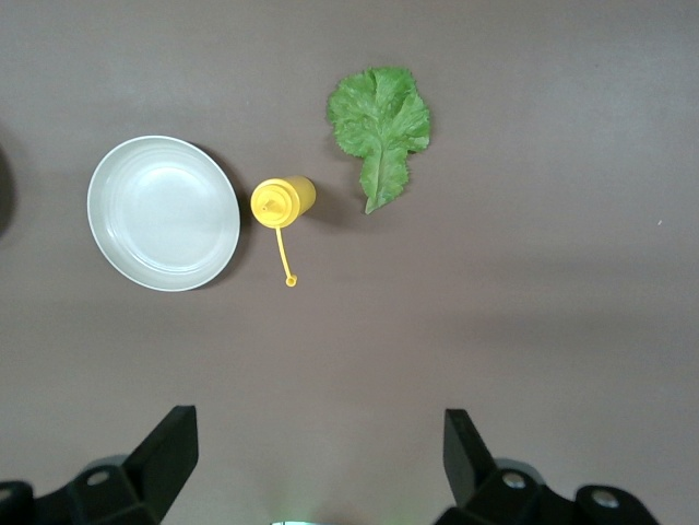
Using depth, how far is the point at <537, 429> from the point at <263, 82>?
Roughly 0.591m in a straight line.
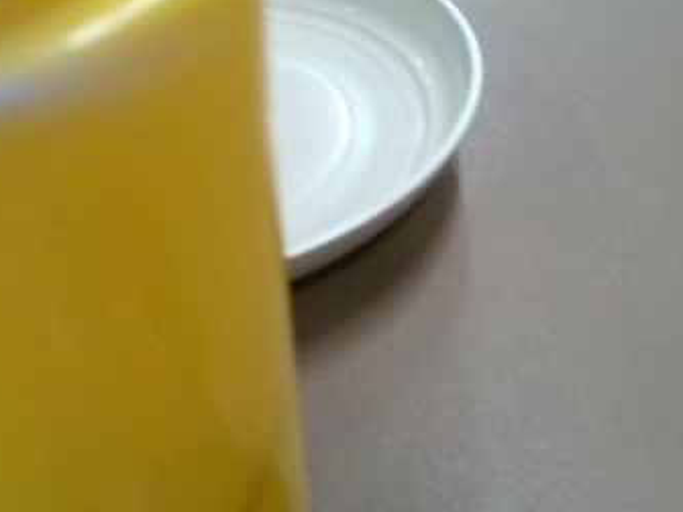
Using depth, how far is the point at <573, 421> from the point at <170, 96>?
Roughly 0.135m in a straight line.
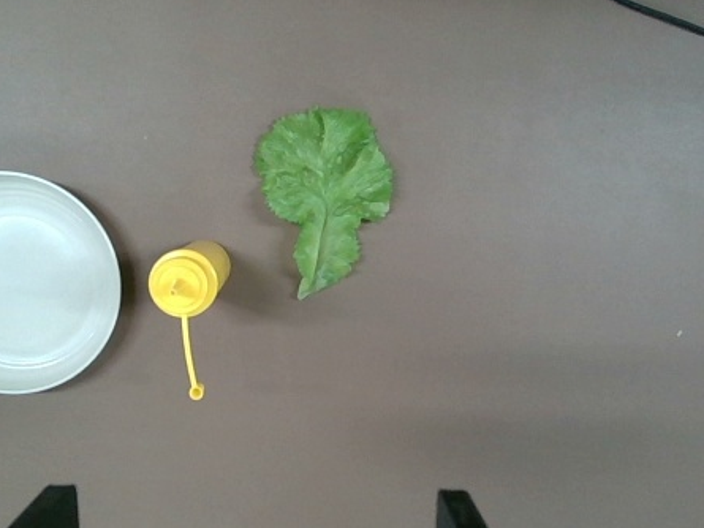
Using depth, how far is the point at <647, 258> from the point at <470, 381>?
Roughly 0.200m in a straight line.
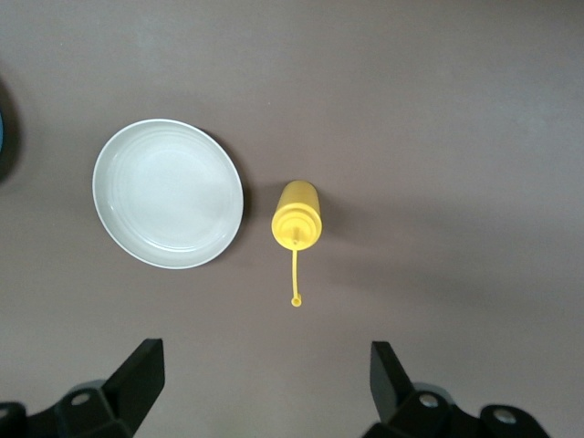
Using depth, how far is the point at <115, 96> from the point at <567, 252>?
Roughly 0.624m in a straight line.
